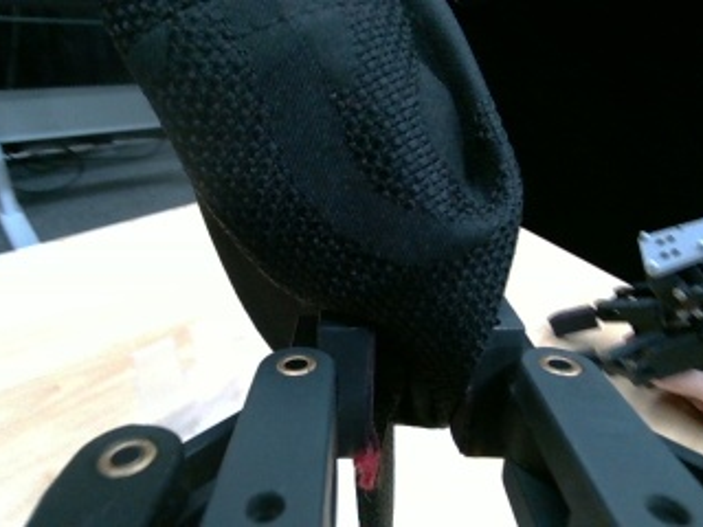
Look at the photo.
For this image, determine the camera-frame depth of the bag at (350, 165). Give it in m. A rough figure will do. 0.07 meters
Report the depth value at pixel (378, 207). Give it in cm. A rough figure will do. 7 centimeters
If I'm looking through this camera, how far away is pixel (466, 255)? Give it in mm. 73 millimeters
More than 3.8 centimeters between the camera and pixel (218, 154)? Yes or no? yes
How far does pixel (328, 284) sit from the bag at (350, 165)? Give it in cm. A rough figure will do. 2 centimeters
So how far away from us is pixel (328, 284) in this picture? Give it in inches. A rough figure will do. 3 inches
